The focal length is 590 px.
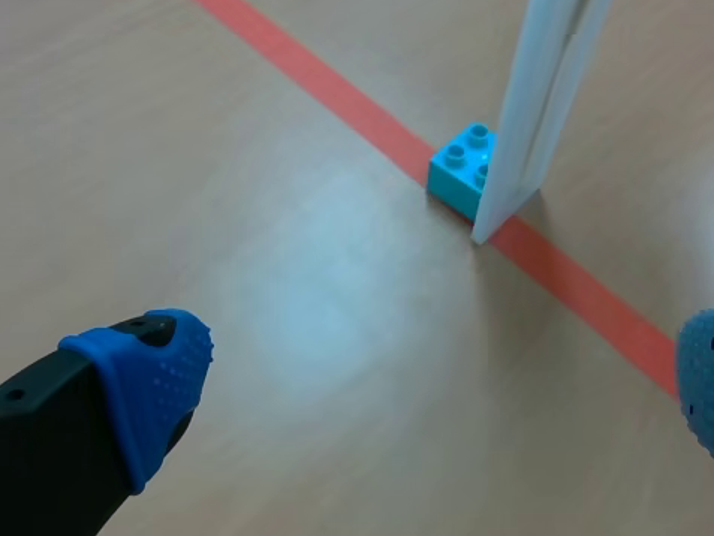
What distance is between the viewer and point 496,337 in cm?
22.5

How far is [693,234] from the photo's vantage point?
24.8 centimetres

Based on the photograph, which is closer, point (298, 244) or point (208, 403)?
point (208, 403)

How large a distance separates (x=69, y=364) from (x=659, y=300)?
222 mm

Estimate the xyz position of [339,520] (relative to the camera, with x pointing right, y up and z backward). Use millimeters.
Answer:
(-6, -85, -194)

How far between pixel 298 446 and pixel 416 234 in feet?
0.33

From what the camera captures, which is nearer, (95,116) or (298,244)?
(298,244)

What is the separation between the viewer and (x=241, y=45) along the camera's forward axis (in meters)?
0.30

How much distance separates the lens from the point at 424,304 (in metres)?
0.23

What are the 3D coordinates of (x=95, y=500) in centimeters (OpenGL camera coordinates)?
(-3.7, -3.3, -8.3)

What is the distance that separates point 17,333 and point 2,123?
0.11m

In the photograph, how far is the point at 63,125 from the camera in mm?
276

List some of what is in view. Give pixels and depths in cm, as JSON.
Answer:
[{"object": "block", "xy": [463, 166], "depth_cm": 24.4}]

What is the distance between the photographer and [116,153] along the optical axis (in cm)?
26.8

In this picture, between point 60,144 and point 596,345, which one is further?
point 60,144

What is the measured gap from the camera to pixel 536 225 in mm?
250

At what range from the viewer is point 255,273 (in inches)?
9.42

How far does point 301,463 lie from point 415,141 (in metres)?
0.15
